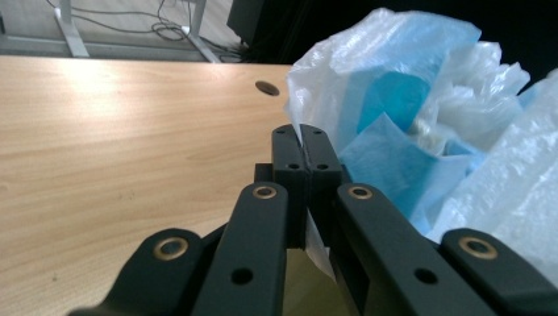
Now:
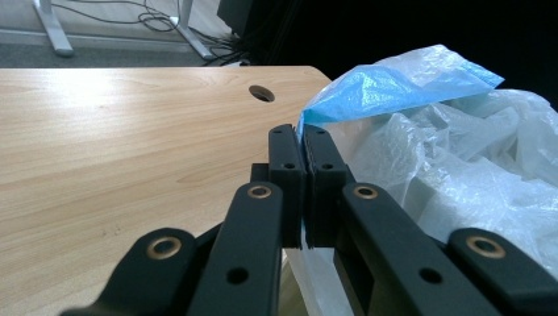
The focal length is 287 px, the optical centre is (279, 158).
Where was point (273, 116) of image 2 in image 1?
[277, 108]
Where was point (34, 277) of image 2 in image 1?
[59, 227]
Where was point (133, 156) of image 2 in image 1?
[146, 134]
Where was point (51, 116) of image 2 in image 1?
[74, 98]
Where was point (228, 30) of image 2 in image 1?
[237, 40]
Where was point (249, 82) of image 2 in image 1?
[255, 78]
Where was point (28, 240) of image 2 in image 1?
[53, 197]
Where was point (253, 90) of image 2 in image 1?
[259, 85]
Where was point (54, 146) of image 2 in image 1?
[76, 123]
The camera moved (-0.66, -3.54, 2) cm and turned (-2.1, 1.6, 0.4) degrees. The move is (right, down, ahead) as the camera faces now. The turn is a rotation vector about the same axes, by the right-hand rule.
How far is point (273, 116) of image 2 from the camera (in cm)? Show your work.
Match in image 1: (277, 108)
Lens distortion: small
With the camera's turn undone = (277, 108) rotated by (2.1, -1.6, -0.4) degrees = (269, 97)
Disparity in y = 97 − 116 = -19 px
Pixels from centre = 97 − 158 = -61 px
Depth = (focal length × move down − pixels from centre × move ahead) / disparity = (287 × (-3.54) − (-61) × 2) / (-19) = (-1015.98 − (-122)) / (-19) = -893.98 / (-19) = 47.1 cm
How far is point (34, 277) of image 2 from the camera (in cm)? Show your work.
Match in image 1: (59, 227)
Lens distortion: small
With the camera's turn undone = (59, 227) rotated by (2.1, -1.6, -0.4) degrees = (48, 219)
Disparity in y = 219 − 277 = -58 px
Pixels from centre = 219 − 158 = 61 px
Depth = (focal length × move down − pixels from centre × move ahead) / disparity = (287 × (-3.54) − 61 × 2) / (-58) = (-1015.98 − 122) / (-58) = -1137.98 / (-58) = 19.6 cm
